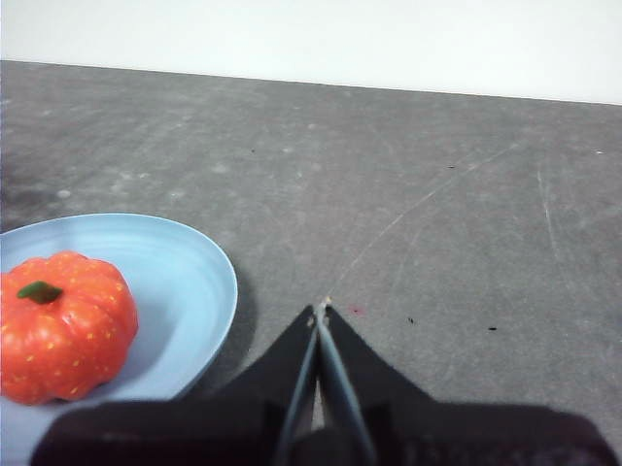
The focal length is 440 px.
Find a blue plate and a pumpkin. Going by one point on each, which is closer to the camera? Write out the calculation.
Blue plate: at (199, 281), depth ≈ 30.3 cm
Pumpkin: at (64, 325), depth ≈ 20.3 cm
Compare the depths: 20.3 < 30.3
Answer: pumpkin
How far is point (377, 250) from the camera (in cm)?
35.3
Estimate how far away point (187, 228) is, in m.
0.33
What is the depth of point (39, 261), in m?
0.24
